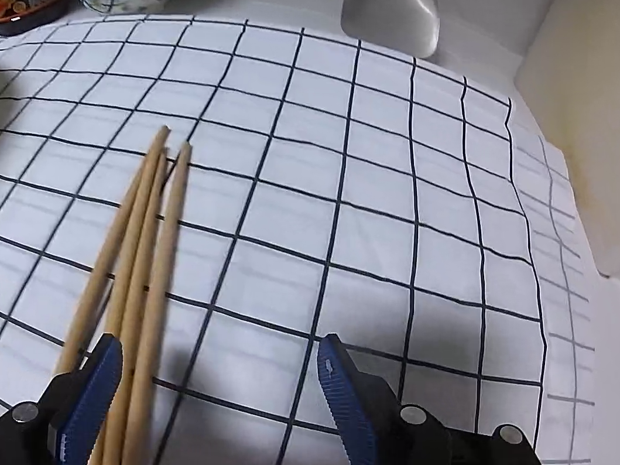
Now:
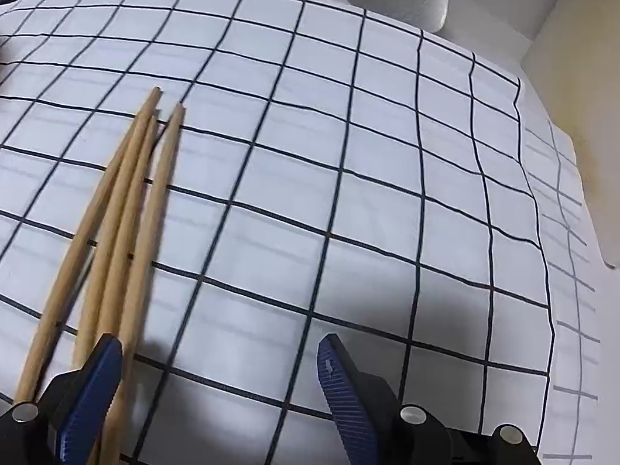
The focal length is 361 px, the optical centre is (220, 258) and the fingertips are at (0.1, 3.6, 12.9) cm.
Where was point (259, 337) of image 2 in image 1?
[265, 360]
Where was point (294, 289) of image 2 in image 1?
[297, 315]
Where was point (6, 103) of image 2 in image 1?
[21, 139]
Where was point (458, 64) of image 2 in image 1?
[450, 89]
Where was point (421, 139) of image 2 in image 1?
[415, 166]
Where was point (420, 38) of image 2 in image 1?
[412, 66]
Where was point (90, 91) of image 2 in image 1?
[101, 128]
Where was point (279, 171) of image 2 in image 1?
[281, 205]
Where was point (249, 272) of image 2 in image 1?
[255, 301]
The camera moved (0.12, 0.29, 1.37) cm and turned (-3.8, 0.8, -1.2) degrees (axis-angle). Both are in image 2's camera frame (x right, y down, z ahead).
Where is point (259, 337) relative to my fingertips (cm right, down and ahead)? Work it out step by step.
Same point in image 1: (265, 360)
Lens distortion: small
Without the rotation = (265, 360) rotated by (3.8, -0.8, 1.2) degrees = (257, 335)
Parallax in x = 257 − 259 = -2 px, too small to triangulate
Depth by eye ≈ 13.8 cm
Right of the camera = (x − centre x) × depth / focal length = (259 − 220) × 13.8 / 361 = 1.5 cm
Down from the camera = (y − centre y) × depth / focal length = (337 − 258) × 13.8 / 361 = 3.0 cm
Offset = (right, down, depth) − fingertips = (1.5, 3.0, 13.8) − (0.1, 3.6, 12.9) = (1.4, -0.6, 0.9) cm
Between the fingers? maybe
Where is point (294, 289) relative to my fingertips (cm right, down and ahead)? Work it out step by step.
Same point in image 1: (297, 315)
Lens distortion: small
Without the rotation = (297, 315) rotated by (3.8, -0.8, 1.2) degrees = (290, 292)
Parallax in x = 290 − 294 = -4 px, too small to triangulate
Depth by eye ≈ 14.6 cm
Right of the camera = (x − centre x) × depth / focal length = (294 − 220) × 14.6 / 361 = 3.0 cm
Down from the camera = (y − centre y) × depth / focal length = (289 − 258) × 14.6 / 361 = 1.3 cm
Offset = (right, down, depth) − fingertips = (3.0, 1.3, 14.6) − (0.1, 3.6, 12.9) = (2.9, -2.3, 1.7) cm
Between the fingers? no
